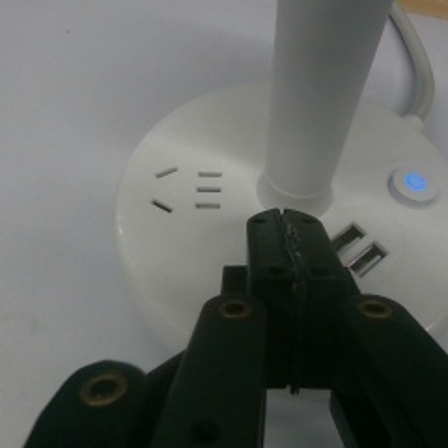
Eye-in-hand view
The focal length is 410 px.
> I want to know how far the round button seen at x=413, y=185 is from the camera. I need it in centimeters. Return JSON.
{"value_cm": 13.4}
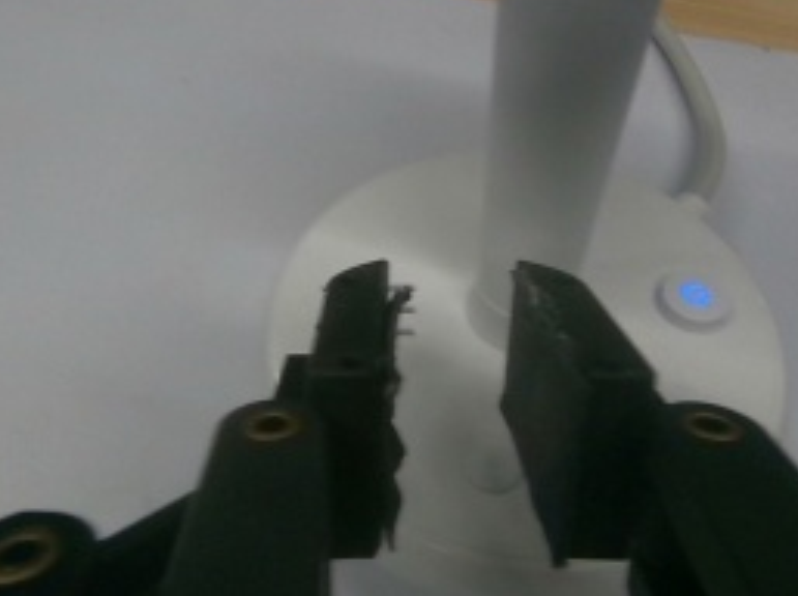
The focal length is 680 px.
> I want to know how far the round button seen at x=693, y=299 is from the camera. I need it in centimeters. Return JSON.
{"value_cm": 15.5}
